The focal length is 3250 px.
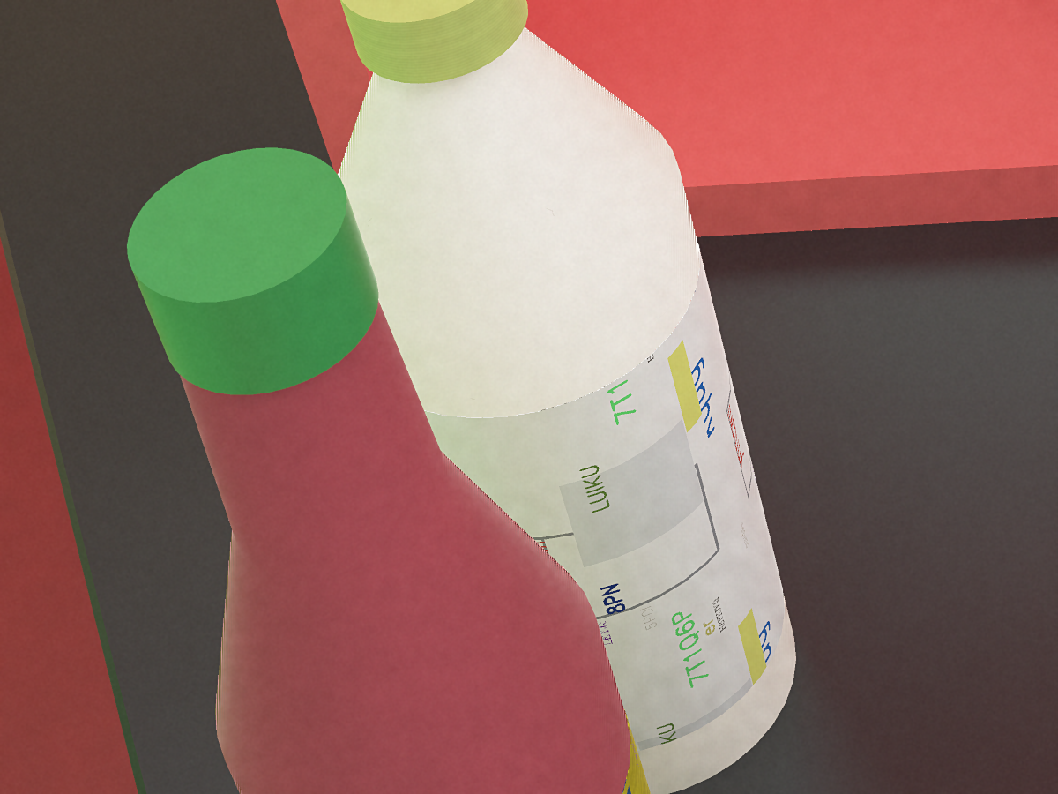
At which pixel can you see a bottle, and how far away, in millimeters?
(573,356), 560 millimeters

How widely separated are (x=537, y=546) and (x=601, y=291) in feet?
0.268

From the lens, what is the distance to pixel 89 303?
787 millimetres

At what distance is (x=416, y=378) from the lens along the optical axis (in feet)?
1.862

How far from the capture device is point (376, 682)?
459 mm

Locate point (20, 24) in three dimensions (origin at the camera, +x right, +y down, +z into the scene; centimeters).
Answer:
(-13.7, -10.1, 87.7)

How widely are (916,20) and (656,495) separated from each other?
22.1cm

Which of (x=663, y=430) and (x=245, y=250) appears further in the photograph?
(x=663, y=430)

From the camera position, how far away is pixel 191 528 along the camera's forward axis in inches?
28.51

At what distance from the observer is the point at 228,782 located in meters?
0.669

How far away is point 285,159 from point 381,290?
0.127 metres

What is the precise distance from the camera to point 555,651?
1.556ft

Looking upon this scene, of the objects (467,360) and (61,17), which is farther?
(61,17)

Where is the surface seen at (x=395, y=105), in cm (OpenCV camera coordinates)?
(-2.3, -4.9, 54.9)

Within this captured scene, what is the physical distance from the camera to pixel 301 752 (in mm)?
468

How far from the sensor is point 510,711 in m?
0.468

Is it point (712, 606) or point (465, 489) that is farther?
point (712, 606)

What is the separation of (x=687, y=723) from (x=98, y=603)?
15.2 cm
